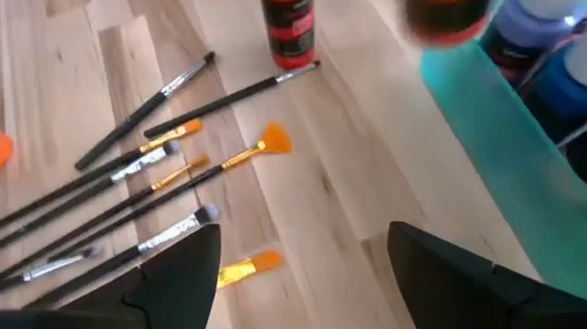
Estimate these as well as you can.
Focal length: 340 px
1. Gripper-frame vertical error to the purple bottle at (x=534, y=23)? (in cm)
The gripper's vertical error to the purple bottle at (x=534, y=23), expressed in its own frame, is 6.8 centimetres up.
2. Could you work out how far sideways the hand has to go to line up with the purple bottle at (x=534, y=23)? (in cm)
Seen from the wrist camera, the purple bottle at (x=534, y=23) is offset from the fingertips by 10.7 centimetres to the right.
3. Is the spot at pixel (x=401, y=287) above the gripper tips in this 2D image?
No.
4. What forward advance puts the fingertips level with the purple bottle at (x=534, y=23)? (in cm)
Along the tool axis, the purple bottle at (x=534, y=23) sits beyond the tool tip by 7.5 centimetres.
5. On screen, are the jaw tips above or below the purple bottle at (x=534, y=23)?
In the frame, the jaw tips are below the purple bottle at (x=534, y=23).
